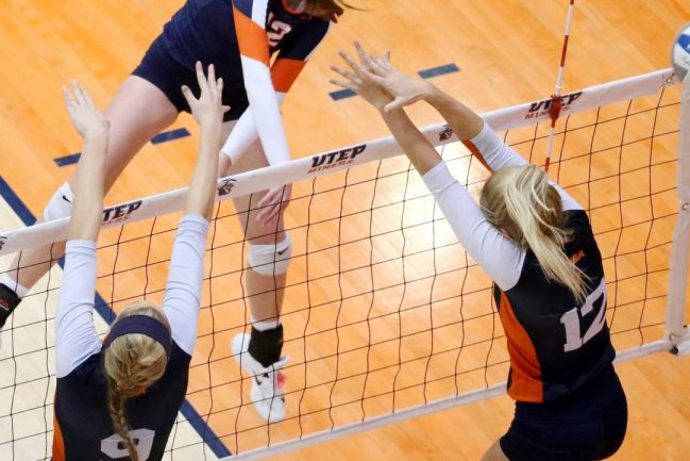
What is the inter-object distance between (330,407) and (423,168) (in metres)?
3.71

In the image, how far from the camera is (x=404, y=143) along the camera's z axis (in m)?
8.71

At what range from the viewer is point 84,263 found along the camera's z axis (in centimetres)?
790

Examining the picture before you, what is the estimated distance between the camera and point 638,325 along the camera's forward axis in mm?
13282

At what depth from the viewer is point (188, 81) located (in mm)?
11123

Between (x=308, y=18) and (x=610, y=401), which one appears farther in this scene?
(x=308, y=18)

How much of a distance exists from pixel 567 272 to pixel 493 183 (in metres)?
0.35

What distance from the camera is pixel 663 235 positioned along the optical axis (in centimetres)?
1418

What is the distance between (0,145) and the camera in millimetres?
14370

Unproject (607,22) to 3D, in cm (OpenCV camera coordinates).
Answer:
(146, -115, 1645)

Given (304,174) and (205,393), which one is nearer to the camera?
(304,174)

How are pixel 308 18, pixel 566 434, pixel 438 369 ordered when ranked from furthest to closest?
pixel 438 369
pixel 308 18
pixel 566 434

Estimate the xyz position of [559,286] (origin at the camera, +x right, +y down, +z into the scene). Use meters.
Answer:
(0.61, 0.16, 8.42)

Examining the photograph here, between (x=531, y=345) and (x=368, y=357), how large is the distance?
13.8 feet

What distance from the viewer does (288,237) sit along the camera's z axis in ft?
38.4

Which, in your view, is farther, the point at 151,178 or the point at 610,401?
the point at 151,178

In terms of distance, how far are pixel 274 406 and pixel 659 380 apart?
1.86 meters

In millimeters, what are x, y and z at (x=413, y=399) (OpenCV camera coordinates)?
(289, 717, 12561)

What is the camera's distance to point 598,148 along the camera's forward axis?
49.1 feet

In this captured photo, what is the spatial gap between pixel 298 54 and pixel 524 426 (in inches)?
95.1

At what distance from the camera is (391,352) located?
13.0 meters

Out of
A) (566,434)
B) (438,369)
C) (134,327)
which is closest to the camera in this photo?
(134,327)

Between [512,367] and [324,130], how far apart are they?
5934mm
